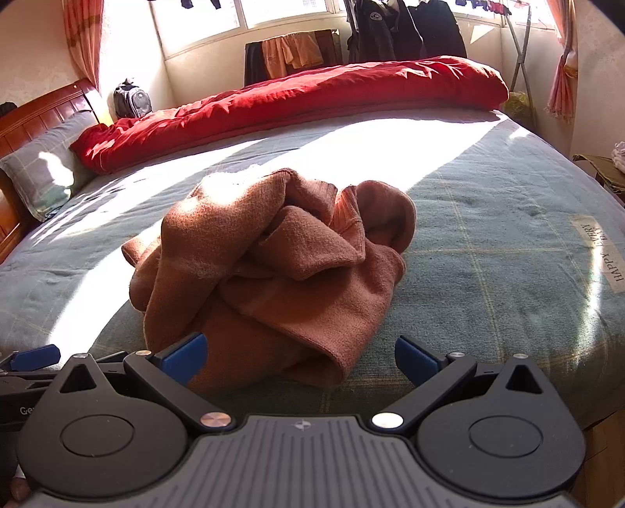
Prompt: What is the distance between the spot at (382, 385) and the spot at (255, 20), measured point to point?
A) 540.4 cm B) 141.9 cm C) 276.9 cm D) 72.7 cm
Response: C)

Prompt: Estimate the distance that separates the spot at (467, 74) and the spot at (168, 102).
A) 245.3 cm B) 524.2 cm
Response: A)

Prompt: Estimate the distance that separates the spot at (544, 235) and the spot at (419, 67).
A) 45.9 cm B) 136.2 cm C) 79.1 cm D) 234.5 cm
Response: C)

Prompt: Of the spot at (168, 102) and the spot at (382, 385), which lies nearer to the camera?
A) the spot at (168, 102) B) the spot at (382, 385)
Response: B)

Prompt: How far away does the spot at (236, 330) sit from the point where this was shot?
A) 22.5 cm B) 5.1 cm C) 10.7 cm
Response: A)

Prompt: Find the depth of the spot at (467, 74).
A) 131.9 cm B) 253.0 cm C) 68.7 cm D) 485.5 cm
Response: C)

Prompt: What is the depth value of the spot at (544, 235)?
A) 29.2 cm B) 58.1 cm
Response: A)

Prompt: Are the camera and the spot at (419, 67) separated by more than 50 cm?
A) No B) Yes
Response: B)

